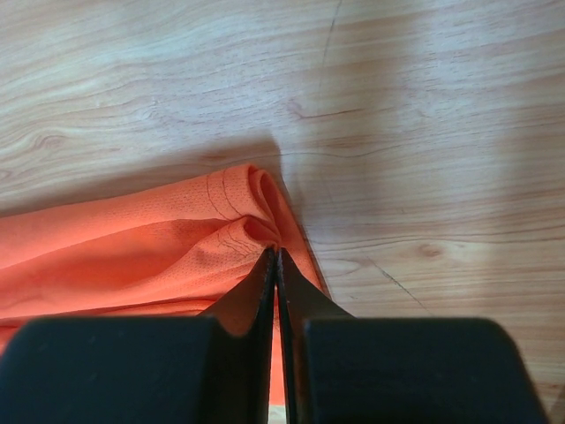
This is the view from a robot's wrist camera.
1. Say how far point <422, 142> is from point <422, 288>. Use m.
0.078 m.
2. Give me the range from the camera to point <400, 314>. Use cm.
17.7 cm.
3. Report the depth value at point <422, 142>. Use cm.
11.6 cm.
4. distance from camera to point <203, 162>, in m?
0.141 m.
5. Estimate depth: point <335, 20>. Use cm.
9.8 cm.
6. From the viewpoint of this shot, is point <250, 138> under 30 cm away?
Yes.
